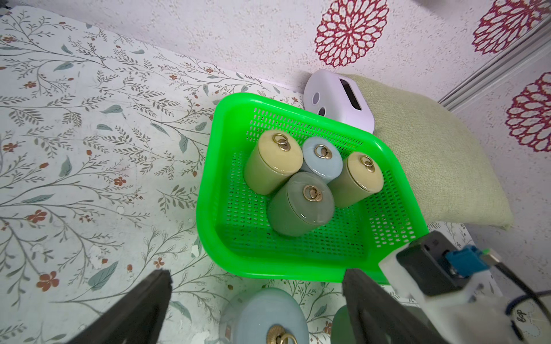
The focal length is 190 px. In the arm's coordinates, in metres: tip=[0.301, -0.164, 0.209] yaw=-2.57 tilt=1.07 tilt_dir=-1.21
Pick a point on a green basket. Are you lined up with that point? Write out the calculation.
Green basket: pixel (209, 185)
Going straight down, the gripper lands at: (207, 293)
Error right in the picture ≈ -0.025 m
Error up in the picture ≈ 0.099 m
Picture right, in the arm's axes = (cos(yaw), sin(yaw)) = (cos(-2.57), sin(-2.57)) = (-0.841, -0.541)
Picture up, in the arm's axes = (-sin(yaw), cos(yaw)) = (0.541, -0.841)
Move = error right × picture right + error up × picture up = -0.025 × (-0.841, -0.541) + 0.099 × (0.541, -0.841) = (0.075, -0.070) m
Goal = tip + move = (0.301, -0.164) + (0.075, -0.070) = (0.376, -0.234) m
Distance to move = √(0.075² + (-0.070)²) = 0.103 m
Lined up (within 0.02 m)? 0.103 ≥ 0.02, so no
